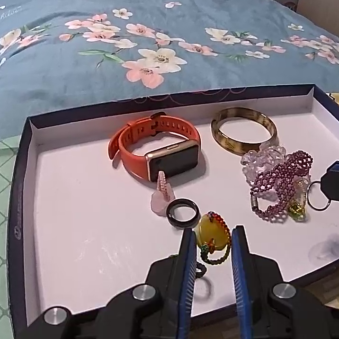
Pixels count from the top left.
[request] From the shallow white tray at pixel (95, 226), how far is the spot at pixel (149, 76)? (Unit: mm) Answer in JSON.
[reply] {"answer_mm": 333}
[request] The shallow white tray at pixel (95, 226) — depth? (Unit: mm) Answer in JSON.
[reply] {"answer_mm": 192}
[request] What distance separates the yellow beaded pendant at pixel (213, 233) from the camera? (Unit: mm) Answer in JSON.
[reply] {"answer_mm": 125}
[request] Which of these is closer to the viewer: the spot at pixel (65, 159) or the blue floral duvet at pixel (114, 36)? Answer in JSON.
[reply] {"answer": "spot at pixel (65, 159)"}
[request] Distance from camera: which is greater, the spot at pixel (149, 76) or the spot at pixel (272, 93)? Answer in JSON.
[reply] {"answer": "spot at pixel (149, 76)"}
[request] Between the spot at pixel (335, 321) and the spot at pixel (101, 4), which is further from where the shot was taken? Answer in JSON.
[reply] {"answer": "spot at pixel (101, 4)"}
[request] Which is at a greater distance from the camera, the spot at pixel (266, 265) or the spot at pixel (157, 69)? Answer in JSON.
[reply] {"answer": "spot at pixel (157, 69)"}
